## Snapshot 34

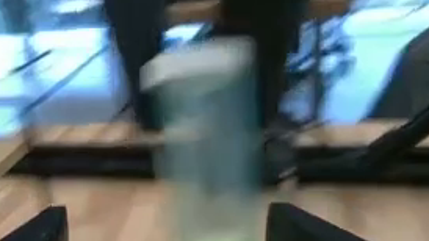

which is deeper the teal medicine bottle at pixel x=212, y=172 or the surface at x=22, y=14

The surface at x=22, y=14 is the farther one.

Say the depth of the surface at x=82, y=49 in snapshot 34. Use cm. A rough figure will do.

I'd estimate 429 cm.

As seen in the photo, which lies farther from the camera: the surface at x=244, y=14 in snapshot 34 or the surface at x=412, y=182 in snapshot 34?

The surface at x=412, y=182 in snapshot 34, by depth.

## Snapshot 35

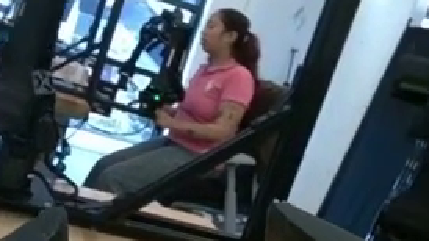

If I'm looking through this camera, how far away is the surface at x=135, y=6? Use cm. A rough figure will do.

Roughly 411 cm.

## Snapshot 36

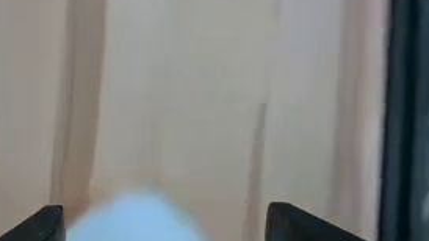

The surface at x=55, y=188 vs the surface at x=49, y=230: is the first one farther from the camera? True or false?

true

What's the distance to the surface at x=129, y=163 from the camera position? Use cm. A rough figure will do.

Its depth is about 21 cm.

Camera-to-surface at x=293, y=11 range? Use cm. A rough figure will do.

It's about 23 cm away.

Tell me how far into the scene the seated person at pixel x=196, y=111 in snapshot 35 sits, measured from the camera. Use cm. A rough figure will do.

Depth: 206 cm.

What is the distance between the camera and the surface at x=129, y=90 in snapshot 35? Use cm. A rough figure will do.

About 261 cm from the camera.

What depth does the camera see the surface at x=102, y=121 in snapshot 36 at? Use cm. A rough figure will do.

The camera is 20 cm from the surface at x=102, y=121 in snapshot 36.

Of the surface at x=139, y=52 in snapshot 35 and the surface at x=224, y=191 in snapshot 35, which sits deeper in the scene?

The surface at x=139, y=52 in snapshot 35 is the farther one.

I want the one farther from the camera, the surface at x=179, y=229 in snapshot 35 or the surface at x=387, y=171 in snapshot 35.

The surface at x=387, y=171 in snapshot 35 sits farther back.

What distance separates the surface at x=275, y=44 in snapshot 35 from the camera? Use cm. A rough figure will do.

Somewhere near 442 cm.

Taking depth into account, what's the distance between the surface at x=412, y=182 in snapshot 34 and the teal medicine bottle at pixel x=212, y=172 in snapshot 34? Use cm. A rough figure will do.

Straight line: 52 cm.

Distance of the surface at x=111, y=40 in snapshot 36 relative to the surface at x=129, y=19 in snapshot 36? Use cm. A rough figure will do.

About 1 cm, straight-line.

